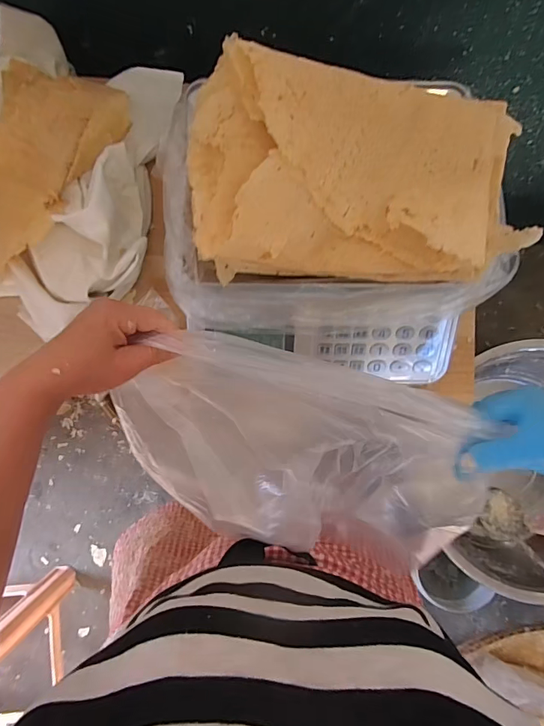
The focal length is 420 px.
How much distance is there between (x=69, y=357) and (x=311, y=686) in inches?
10.38

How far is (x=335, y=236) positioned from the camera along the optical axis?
1.327 ft

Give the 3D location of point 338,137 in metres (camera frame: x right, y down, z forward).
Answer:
(0.060, -0.207, 0.389)

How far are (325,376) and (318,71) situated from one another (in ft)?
0.899

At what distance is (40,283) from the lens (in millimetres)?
523

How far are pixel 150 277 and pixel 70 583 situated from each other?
1.104 metres

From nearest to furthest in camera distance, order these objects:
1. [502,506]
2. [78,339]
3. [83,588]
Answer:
[78,339]
[502,506]
[83,588]

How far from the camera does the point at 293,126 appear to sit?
37.6 centimetres

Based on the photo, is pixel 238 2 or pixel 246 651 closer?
pixel 246 651

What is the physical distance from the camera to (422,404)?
345 millimetres

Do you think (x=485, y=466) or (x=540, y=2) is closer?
(x=485, y=466)

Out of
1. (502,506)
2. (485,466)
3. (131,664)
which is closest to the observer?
(131,664)

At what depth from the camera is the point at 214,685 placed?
0.742ft

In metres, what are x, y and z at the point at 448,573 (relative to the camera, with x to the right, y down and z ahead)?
(0.489, 0.582, 1.148)

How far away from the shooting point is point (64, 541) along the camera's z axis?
4.151ft

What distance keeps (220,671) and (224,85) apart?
1.485 feet

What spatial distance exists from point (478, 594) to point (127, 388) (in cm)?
115.9

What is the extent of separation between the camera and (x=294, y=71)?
373mm

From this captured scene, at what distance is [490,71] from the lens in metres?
0.711

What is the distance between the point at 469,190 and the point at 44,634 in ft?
4.675

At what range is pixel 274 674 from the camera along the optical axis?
235 mm

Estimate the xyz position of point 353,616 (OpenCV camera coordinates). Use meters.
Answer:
(0.055, 0.173, 0.279)

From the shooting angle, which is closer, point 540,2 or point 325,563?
point 325,563
